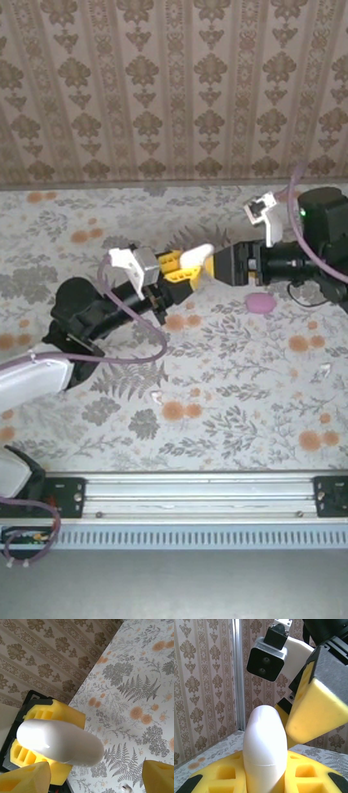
**Along the direction of approach, how far does the white earbud at (126,790) lie ahead of the tips?
[1] 0.18 metres
[2] 0.54 metres
[3] 0.31 metres**
[1] 0.18 metres

**Looking at the gripper, is the white earbud at (126,790) off to its left or its right?
[1] left
[2] right**
[2] right

